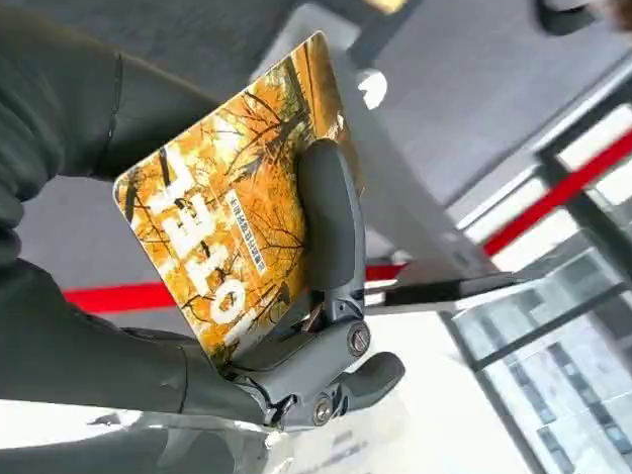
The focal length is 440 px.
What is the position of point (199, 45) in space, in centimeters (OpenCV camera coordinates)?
(-38.2, -62.9, 144.4)

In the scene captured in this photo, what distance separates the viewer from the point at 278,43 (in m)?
1.553

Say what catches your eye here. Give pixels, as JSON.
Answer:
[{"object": "card", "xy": [228, 239]}]

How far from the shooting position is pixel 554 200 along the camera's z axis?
1.413m

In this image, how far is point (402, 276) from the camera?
1.215 m

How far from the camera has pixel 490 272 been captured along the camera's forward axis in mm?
1173

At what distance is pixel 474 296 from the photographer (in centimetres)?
102.7

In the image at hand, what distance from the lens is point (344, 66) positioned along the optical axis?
62.97 inches

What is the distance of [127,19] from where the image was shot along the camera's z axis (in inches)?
49.79

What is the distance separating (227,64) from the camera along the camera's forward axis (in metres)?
1.554
